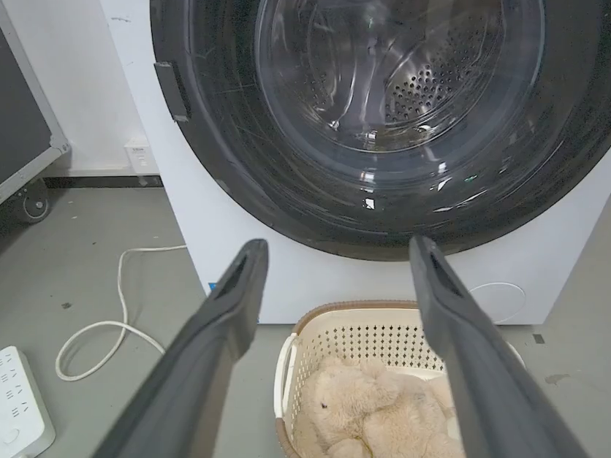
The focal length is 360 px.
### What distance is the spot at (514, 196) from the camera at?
About 15.8 inches

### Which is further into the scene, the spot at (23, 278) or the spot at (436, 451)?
The spot at (23, 278)

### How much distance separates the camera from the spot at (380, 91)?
About 17.2 inches

